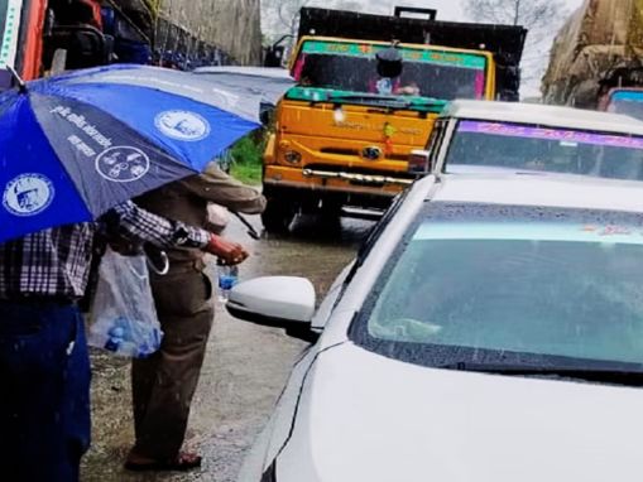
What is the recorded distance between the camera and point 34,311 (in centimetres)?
301

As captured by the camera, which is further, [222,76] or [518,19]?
[518,19]

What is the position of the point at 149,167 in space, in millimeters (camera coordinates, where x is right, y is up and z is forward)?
(-482, 207, 3106)

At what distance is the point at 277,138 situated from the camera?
11689mm

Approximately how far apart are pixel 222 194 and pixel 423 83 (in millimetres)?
7768

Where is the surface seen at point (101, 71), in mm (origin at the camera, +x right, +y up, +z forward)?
(-695, 537, 3495)

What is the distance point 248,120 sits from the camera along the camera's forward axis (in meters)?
3.59

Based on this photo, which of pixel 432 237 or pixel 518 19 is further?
pixel 518 19

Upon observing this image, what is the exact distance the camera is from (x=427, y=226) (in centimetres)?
351

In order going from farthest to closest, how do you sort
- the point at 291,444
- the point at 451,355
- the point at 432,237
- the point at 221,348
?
the point at 221,348 > the point at 432,237 > the point at 451,355 > the point at 291,444

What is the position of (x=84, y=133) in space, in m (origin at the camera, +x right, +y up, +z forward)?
(-0.65, 0.29, 3.02)

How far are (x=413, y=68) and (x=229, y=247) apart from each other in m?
8.37

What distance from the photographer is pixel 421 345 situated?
2.94 m

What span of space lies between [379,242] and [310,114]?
26.4 feet

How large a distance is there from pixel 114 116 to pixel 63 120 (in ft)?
0.48

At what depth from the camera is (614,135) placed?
298 inches

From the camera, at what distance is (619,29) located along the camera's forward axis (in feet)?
50.9

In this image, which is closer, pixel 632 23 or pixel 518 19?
pixel 632 23

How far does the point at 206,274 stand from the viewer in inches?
183

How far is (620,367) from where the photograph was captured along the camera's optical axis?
284 centimetres

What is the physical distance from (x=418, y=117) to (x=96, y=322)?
7789 millimetres

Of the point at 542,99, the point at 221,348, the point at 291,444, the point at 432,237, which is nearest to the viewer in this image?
the point at 291,444

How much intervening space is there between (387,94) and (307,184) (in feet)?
4.16
